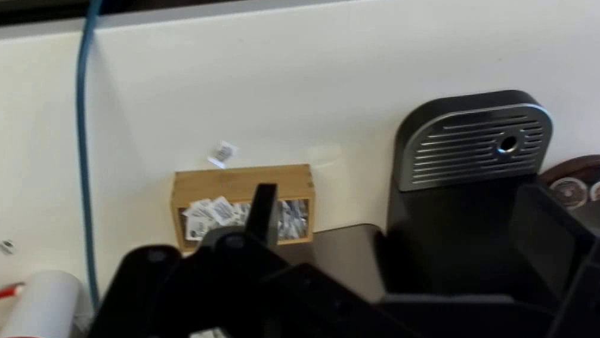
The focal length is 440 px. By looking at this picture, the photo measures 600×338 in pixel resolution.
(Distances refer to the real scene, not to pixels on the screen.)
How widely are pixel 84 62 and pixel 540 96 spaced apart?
1.814 feet

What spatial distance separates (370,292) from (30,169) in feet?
1.50

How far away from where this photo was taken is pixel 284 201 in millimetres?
545

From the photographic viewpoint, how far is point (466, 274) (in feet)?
1.60

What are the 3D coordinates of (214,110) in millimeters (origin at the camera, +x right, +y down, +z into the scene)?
(-102, -70, 523)

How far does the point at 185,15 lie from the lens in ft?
1.49

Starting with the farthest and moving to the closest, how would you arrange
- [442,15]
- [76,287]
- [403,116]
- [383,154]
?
[76,287], [383,154], [403,116], [442,15]

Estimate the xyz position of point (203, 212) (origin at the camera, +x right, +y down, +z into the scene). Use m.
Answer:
(-0.117, 0.053, 0.536)

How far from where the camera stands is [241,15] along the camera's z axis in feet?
1.49

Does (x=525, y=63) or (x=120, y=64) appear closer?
(x=120, y=64)

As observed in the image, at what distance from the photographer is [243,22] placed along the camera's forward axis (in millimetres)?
458

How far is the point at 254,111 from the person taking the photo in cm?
53.0

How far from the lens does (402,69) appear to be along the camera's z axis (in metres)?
0.52

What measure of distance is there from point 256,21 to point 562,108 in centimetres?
43.8

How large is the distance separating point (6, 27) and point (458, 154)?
54.6 centimetres

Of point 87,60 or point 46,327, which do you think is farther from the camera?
point 46,327

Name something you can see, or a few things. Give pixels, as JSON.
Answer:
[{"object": "blue cable", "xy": [82, 106]}]

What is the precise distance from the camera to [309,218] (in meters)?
0.57
